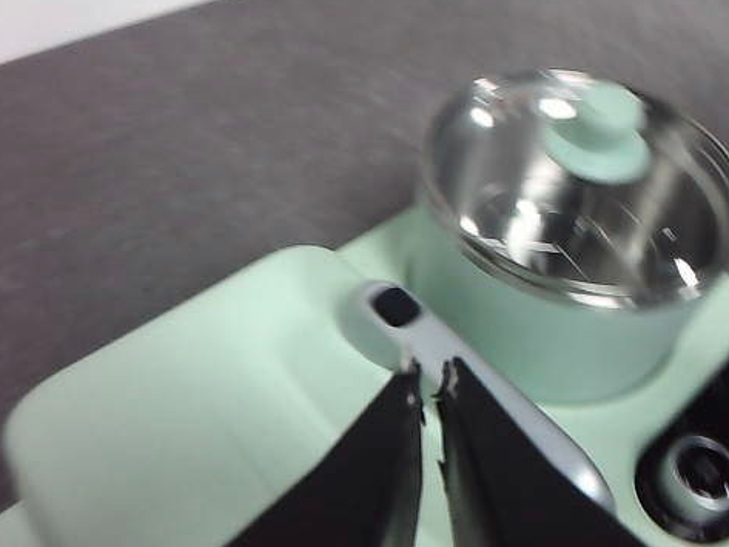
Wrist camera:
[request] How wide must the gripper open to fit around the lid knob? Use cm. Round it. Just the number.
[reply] 4
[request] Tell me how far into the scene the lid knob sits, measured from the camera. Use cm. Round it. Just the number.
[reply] 31
